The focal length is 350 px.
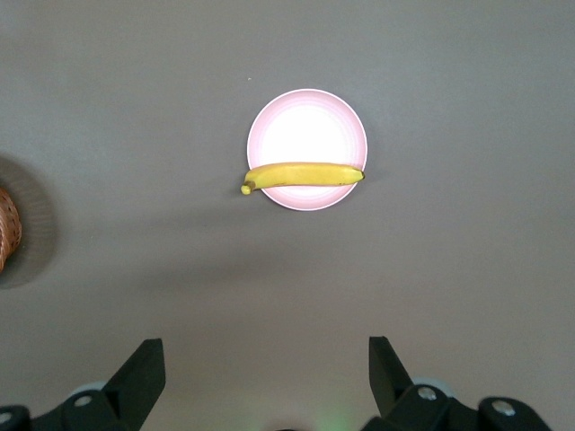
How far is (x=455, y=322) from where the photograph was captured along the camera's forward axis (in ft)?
2.11

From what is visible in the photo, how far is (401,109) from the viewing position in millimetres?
576

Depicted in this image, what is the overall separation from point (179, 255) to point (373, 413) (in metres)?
0.49

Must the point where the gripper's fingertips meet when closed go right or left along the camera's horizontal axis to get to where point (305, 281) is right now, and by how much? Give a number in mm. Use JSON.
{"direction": "right", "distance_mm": 40}

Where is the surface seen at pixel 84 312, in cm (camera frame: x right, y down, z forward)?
(-38.9, 18.1, 65.1)

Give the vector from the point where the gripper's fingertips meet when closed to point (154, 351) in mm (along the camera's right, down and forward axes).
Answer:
(-44, -6, -25)

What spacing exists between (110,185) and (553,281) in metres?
0.81

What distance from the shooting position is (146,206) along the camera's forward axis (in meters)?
0.61

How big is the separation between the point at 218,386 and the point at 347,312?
291 mm

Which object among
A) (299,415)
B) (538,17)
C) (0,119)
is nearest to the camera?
(538,17)

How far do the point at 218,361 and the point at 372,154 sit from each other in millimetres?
478

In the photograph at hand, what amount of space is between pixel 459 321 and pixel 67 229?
0.74m

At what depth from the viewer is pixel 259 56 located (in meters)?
0.56

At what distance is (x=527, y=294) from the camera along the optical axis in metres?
0.63

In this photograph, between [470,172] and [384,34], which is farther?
[470,172]

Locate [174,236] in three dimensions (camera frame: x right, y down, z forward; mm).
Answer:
(-206, 35, 622)

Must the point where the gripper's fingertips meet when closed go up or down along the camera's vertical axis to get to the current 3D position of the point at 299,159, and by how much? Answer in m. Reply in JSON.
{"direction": "up", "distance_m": 0.157}

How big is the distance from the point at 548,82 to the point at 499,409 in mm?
655

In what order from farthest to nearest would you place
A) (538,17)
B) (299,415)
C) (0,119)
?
(299,415)
(0,119)
(538,17)

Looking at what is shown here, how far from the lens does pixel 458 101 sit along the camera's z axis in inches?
22.49

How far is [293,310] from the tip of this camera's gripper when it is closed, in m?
0.49

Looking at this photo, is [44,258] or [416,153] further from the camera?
[44,258]

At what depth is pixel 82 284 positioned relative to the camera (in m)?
0.64

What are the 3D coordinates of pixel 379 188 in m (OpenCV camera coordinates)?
(0.155, -0.050, 0.600)

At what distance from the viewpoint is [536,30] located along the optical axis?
1.804ft

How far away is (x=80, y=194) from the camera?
0.61 metres
